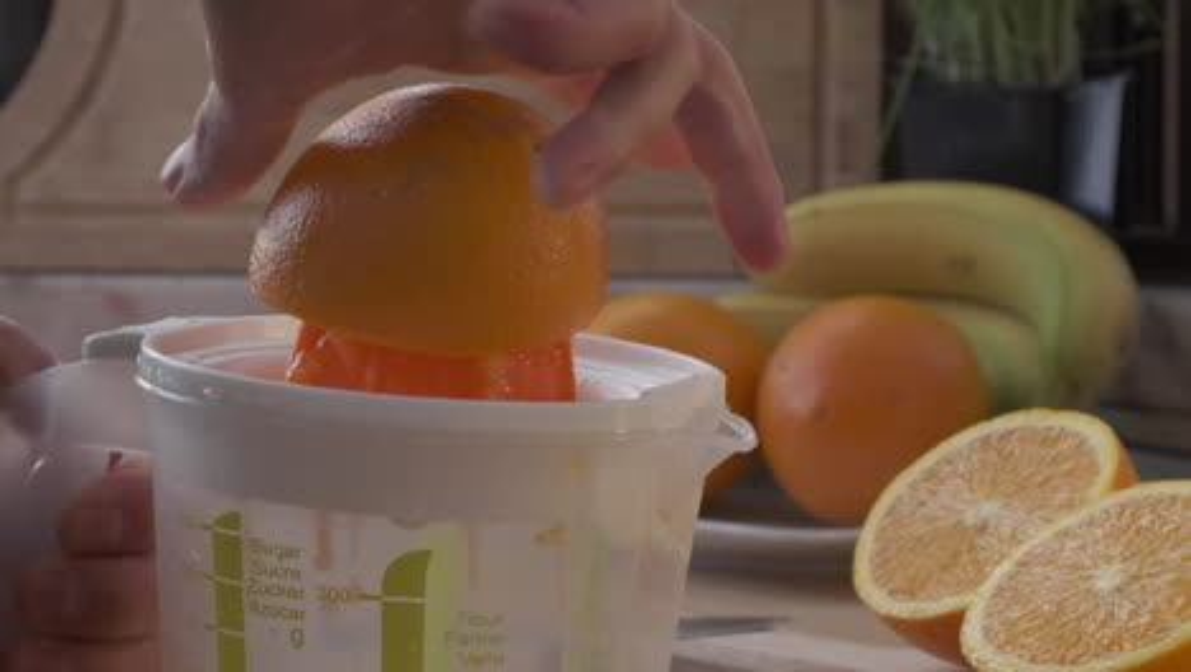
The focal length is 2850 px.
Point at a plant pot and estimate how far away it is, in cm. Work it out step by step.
Location: (1019, 138)
Edge pixels: (899, 126), (1118, 148)
Size in pixels = sqrt((1118 - 899)**2 + (148 - 126)**2) = 220 px
Physical size ~ 10.0 cm
Distance from the camera = focal length * physical size / size in pixels = 2850 * 10.0 / 220 = 129.5 cm
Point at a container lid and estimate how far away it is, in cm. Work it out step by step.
Location: (271, 337)
Edge pixels: (92, 347), (724, 408)
Size in pixels = sqrt((724 - 92)**2 + (408 - 347)**2) = 635 px
Physical size ~ 13.5 cm
Distance from the camera = focal length * physical size / size in pixels = 2850 * 13.5 / 635 = 60.6 cm
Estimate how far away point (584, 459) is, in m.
0.583
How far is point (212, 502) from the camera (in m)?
0.604
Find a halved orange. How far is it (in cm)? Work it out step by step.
Location: (431, 253)
Edge pixels: (278, 192), (591, 316)
Size in pixels = sqrt((591 - 278)**2 + (316 - 192)**2) = 337 px
Physical size ~ 7.1 cm
Distance from the camera = focal length * physical size / size in pixels = 2850 * 7.1 / 337 = 60.0 cm
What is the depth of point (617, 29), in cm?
56.4
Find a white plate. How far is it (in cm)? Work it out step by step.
Location: (767, 533)
Edge pixels: (701, 523), (851, 548)
Size in pixels = sqrt((851 - 701)**2 + (548 - 523)**2) = 152 px
Physical size ~ 5.0 cm
Distance from the camera = focal length * physical size / size in pixels = 2850 * 5.0 / 152 = 93.8 cm
